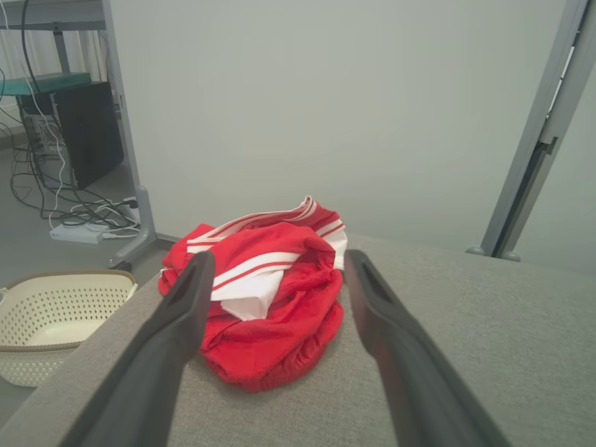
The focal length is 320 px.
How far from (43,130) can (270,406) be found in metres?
1.725

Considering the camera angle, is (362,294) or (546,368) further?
(546,368)

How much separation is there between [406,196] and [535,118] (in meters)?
0.278

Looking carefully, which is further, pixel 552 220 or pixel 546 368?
pixel 552 220

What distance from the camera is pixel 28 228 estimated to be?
1212 millimetres

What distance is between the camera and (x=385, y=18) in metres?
0.630

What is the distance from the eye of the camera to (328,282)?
0.350 meters

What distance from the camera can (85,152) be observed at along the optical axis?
158.3cm

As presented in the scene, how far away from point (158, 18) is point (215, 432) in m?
0.876

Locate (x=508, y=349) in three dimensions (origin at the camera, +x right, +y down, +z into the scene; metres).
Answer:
(0.201, 0.121, 0.307)

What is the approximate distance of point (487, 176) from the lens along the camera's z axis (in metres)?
0.692

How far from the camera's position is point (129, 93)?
87.2 cm

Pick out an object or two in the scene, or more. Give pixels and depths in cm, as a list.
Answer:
- black computer tower [91, 134]: 164.4 cm

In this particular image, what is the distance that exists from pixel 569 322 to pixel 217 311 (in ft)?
1.224

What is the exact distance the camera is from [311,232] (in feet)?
1.180

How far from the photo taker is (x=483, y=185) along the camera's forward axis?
0.702 m

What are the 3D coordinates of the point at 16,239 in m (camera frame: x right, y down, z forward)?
(-1.053, 0.058, 1.140)
